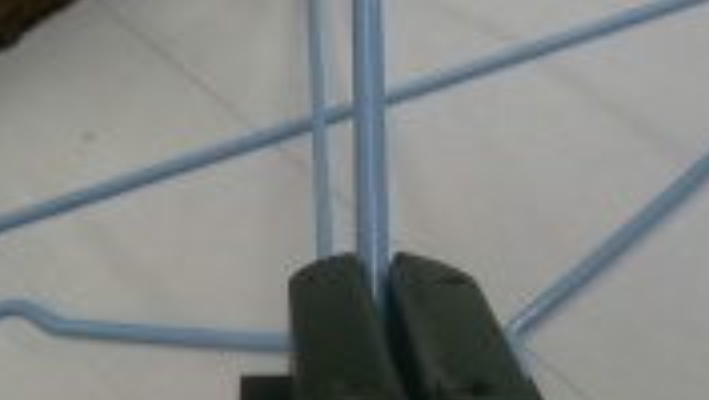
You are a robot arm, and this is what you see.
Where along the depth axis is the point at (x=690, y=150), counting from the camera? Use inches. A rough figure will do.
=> 11 inches
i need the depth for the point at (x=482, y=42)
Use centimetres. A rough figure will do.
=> 31 centimetres
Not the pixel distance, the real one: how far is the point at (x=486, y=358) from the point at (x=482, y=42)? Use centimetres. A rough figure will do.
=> 24 centimetres
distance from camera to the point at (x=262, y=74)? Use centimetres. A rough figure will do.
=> 32 centimetres
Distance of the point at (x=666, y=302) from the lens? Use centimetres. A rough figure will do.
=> 24 centimetres
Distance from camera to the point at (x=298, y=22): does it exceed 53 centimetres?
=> No
